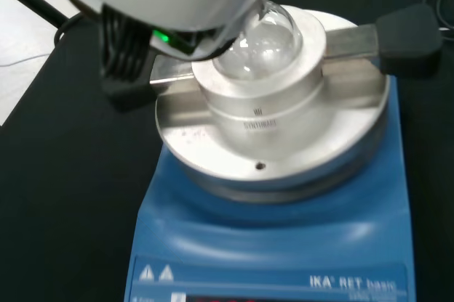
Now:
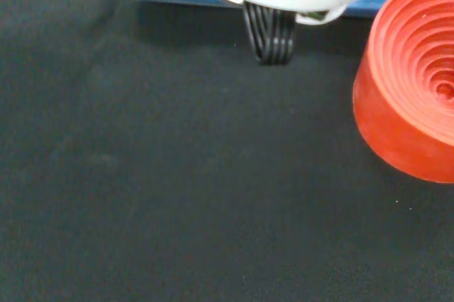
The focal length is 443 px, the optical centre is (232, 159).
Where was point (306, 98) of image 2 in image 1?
out of view
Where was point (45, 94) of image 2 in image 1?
out of view
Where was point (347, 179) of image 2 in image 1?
out of view
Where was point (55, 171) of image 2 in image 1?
out of view
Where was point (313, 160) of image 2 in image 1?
out of view
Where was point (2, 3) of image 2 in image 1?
out of view
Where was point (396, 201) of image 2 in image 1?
out of view
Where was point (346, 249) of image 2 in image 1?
out of view
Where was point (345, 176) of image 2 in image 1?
out of view
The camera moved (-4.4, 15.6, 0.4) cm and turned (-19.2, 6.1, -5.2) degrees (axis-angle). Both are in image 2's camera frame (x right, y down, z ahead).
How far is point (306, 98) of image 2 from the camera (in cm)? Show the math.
Same point in image 1: out of view, so can't triangulate
Estimated depth ≈ 25.9 cm
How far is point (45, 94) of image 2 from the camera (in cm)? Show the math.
Same point in image 1: out of view, so can't triangulate
Estimated depth ≈ 27.2 cm
